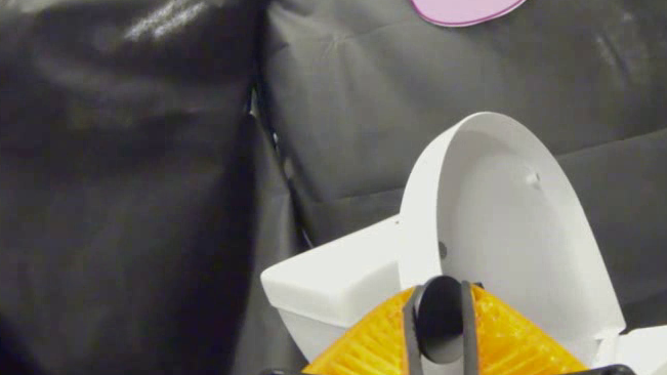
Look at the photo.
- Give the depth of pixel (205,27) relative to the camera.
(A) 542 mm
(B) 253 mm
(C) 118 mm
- (A) 542 mm
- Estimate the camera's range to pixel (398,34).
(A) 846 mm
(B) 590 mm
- (B) 590 mm
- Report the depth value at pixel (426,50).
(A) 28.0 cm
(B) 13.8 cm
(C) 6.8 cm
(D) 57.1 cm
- (D) 57.1 cm
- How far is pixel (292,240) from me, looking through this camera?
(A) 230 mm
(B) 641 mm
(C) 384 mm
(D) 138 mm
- (B) 641 mm
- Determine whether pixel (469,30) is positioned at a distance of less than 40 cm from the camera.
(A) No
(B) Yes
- (A) No
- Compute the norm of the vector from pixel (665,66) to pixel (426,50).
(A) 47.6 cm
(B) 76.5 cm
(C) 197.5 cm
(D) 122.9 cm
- (A) 47.6 cm
